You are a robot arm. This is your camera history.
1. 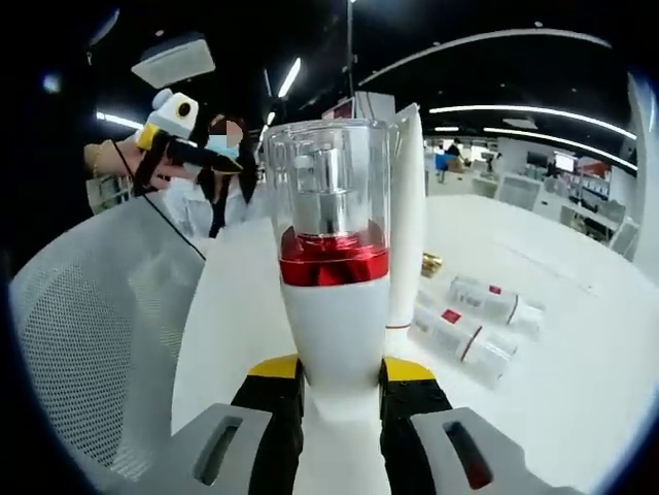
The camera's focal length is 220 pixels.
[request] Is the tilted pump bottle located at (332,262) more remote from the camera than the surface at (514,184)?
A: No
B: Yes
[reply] A
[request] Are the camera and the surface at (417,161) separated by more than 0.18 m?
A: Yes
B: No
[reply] B
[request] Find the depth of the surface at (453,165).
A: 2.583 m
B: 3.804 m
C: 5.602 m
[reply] A
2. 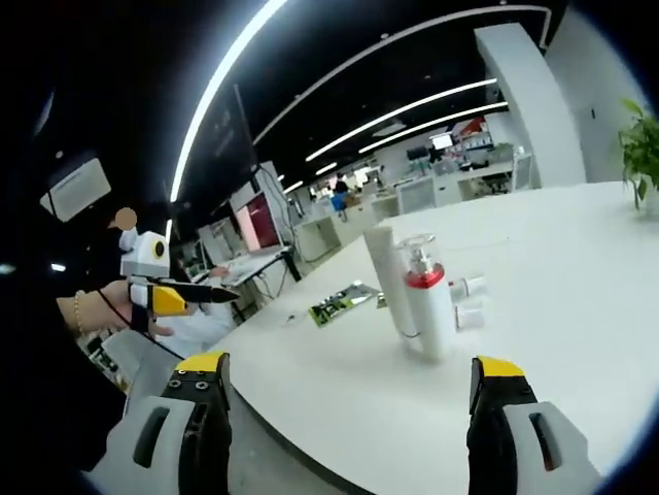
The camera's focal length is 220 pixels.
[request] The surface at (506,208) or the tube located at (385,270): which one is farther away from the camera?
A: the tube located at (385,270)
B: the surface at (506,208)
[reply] B
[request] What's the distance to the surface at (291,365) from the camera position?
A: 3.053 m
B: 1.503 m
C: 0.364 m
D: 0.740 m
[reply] C
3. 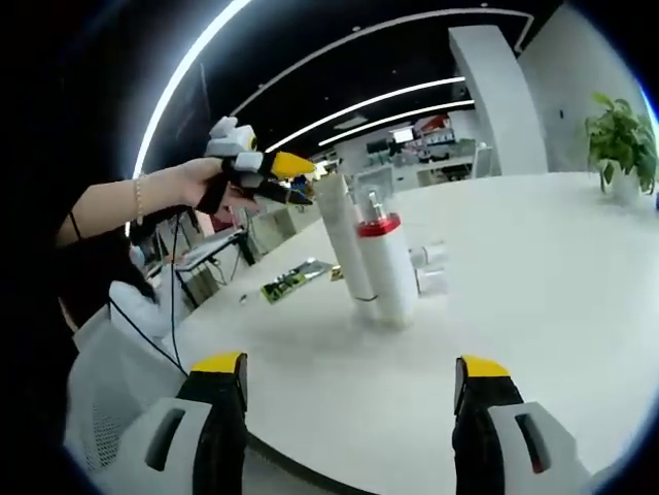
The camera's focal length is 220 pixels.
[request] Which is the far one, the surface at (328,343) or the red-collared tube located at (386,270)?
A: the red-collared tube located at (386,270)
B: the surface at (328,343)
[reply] B
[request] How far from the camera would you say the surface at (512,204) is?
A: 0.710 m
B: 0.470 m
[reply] B
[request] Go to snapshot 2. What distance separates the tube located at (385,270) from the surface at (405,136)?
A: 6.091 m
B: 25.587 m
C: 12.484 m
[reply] A
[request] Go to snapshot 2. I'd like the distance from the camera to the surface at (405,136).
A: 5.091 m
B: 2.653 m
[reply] A
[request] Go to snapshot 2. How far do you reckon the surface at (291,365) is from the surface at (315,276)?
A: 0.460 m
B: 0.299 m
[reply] A
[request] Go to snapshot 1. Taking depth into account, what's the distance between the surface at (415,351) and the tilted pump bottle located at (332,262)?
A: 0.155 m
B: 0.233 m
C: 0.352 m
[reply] A
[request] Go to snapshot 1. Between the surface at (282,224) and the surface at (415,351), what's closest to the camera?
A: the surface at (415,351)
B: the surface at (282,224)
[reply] B
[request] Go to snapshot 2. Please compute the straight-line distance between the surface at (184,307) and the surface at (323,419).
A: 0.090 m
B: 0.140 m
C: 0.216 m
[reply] C
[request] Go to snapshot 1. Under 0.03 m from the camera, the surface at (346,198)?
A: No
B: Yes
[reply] A
